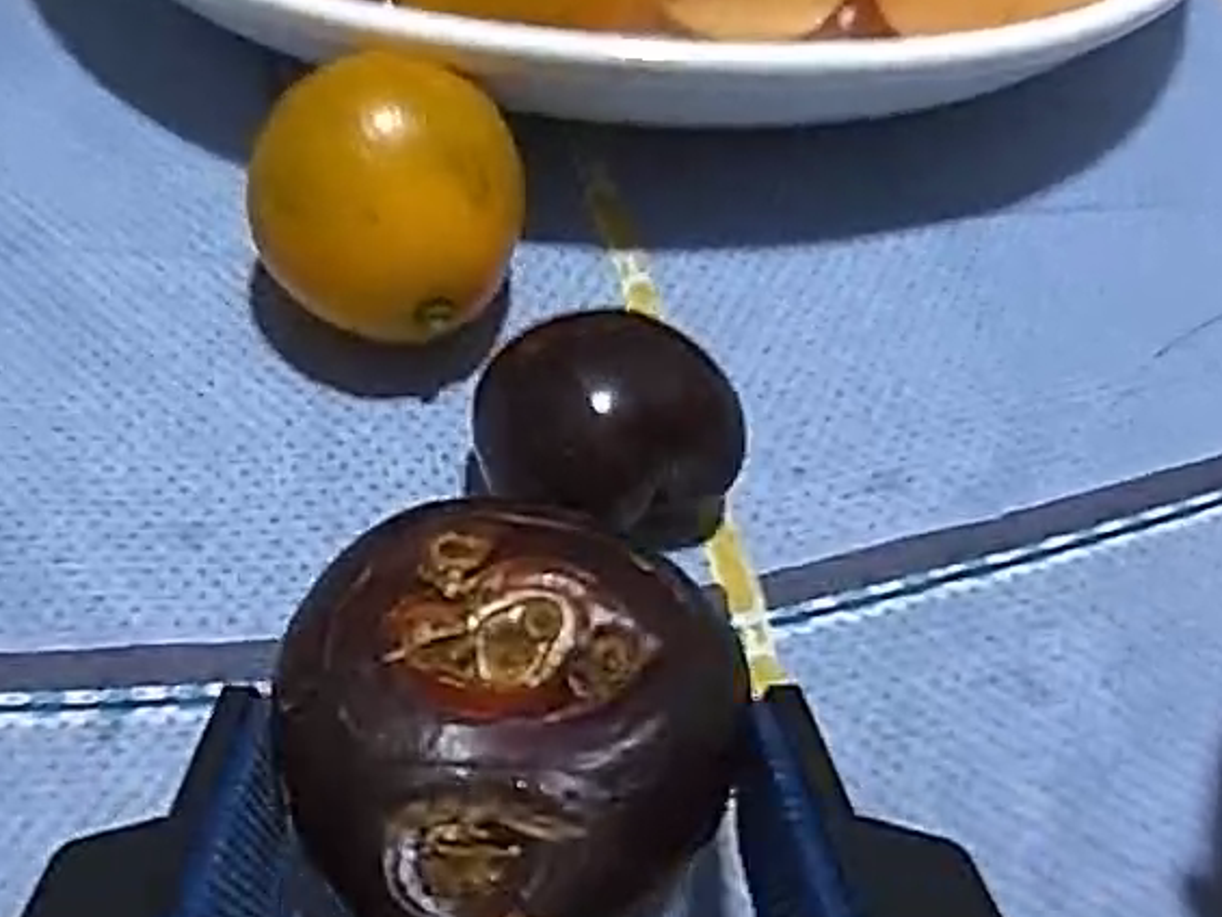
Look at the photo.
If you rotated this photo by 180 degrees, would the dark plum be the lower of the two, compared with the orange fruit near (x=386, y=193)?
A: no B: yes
A: no
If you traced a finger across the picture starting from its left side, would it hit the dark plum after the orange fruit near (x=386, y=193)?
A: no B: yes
B: yes
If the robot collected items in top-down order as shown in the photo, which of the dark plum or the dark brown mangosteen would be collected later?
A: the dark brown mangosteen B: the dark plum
A: the dark brown mangosteen
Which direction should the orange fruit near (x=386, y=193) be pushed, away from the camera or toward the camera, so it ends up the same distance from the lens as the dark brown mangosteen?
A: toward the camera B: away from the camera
A: toward the camera
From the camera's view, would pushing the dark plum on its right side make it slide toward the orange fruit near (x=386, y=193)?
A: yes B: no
A: yes
